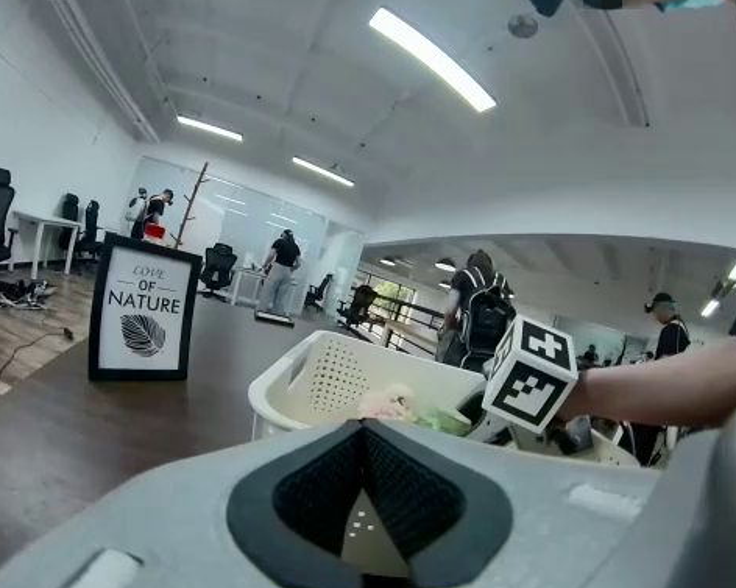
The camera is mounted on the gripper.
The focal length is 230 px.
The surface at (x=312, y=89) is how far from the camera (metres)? 2.996 metres
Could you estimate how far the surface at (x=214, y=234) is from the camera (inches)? 164.0 inches
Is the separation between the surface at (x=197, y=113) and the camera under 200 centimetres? no
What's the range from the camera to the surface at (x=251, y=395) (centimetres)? 12.0 centimetres
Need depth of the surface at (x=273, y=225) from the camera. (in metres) 4.722 metres
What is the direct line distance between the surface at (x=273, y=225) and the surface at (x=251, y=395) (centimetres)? 521.7 centimetres
